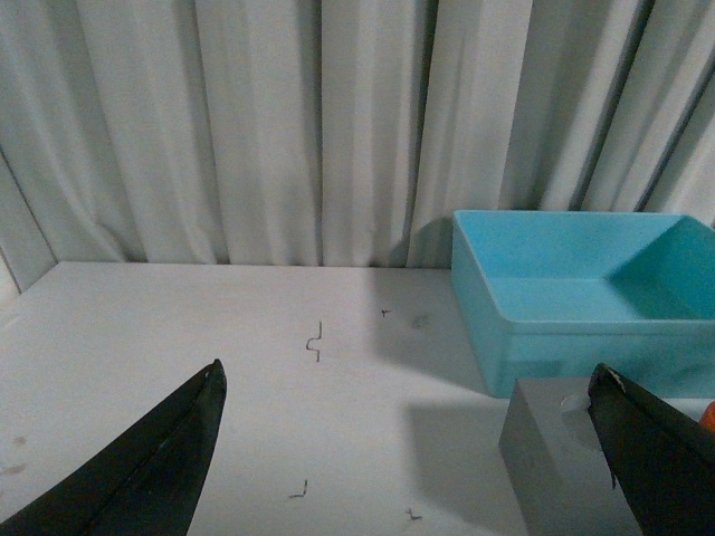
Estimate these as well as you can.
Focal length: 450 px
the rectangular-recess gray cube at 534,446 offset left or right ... right by 11.5 cm
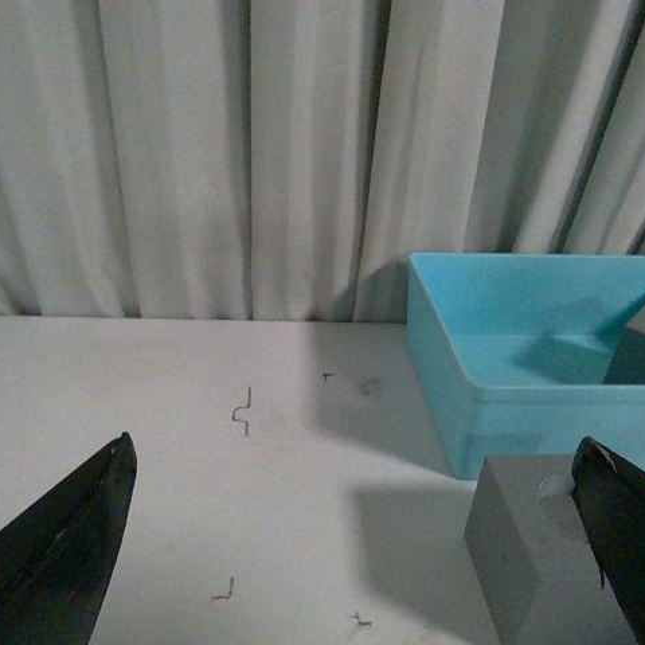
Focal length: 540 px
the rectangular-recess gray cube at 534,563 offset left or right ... right by 11.5 cm
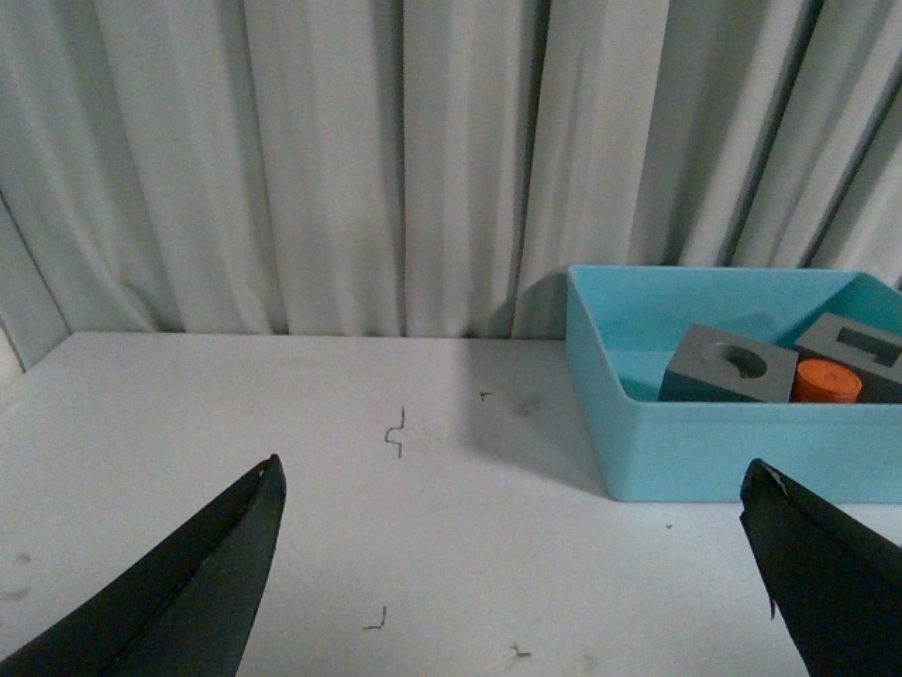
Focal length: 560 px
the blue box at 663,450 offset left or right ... right by 14.2 cm
